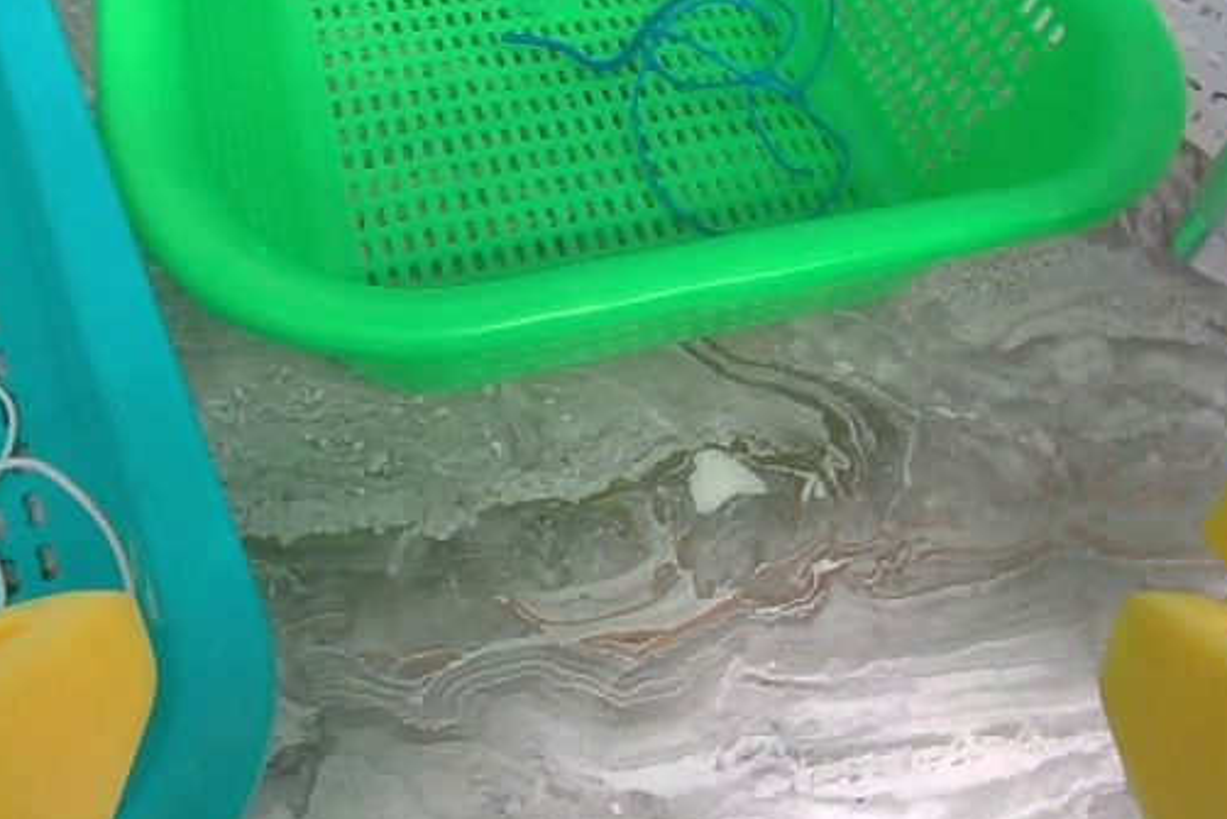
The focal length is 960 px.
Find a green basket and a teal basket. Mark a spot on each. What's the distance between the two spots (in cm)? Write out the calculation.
Green basket: pixel (624, 299), depth ≈ 18.8 cm
Teal basket: pixel (184, 507), depth ≈ 14.7 cm
Offset across the image ≈ 7.5 cm
Depth offset = 18.8 - 14.7 = 4.1 cm
Distance = √(offset across the image² + depth offset²) = √(7.5² + 4.1²) = 8.5 cm
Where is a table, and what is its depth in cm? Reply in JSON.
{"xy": [844, 507], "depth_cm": 27.5}
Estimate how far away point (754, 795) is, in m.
0.232
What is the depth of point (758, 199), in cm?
32.6
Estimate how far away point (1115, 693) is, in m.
0.092
